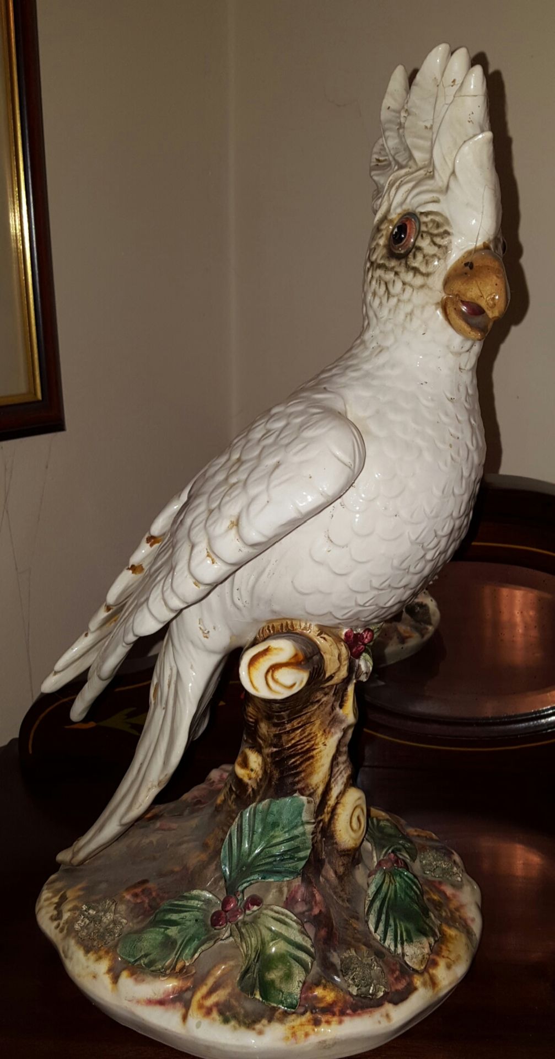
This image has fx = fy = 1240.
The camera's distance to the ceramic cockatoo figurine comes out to 48.9 cm.
